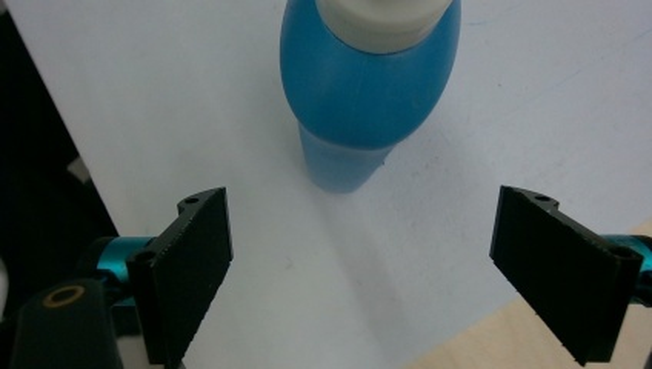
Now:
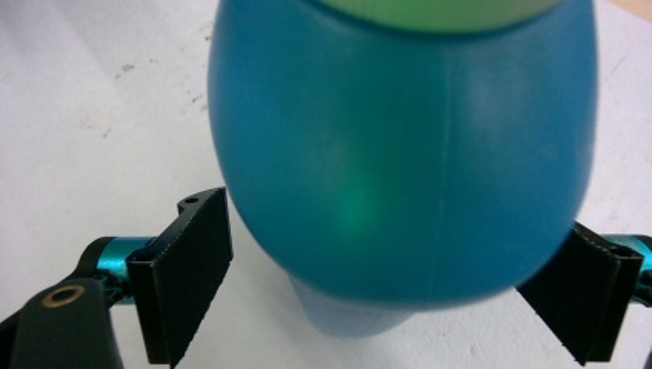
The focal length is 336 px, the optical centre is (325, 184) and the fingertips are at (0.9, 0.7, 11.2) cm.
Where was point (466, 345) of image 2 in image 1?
[410, 220]
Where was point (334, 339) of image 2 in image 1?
[329, 194]
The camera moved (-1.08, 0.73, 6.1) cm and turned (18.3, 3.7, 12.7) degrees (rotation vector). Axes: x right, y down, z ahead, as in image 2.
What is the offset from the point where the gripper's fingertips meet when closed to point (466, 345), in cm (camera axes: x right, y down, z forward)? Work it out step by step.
In image 1: (410, 220)
Lens distortion: small
Corrected for the turn = (410, 220) rotated by (-18.3, -3.7, -12.7) degrees = (412, 315)
Shift in x = 412 - 466 = -54 px
Pixels from centre = 412 - 325 = 87 px
Depth = (focal length × move right - pixels from centre × move ahead) / shift = (336 × (-1.08) - 87 × 6.1) / (-54) = (-362.88 - 530.7) / (-54) = -893.58 / (-54) = 16.5 cm
Right of the camera ≈ 7.1 cm
Down from the camera ≈ 8.1 cm
From the fingertips = (right, down, depth) - fingertips = (7.1, 8.1, 16.5) - (0.9, 0.7, 11.2) = (6.2, 7.4, 5.3) cm
Between the fingers? no
